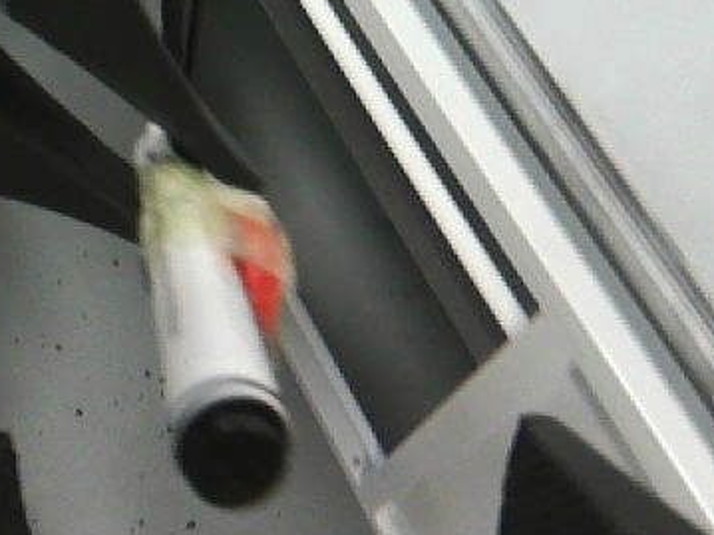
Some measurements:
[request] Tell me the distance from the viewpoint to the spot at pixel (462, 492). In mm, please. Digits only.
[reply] 500
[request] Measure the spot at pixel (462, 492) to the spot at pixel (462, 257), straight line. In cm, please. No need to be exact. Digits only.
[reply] 16
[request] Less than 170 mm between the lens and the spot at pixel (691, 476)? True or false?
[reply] False.
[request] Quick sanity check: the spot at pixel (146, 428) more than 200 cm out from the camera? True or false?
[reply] False.
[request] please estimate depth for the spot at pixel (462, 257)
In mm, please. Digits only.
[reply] 387
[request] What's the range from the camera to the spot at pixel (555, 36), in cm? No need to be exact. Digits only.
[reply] 27
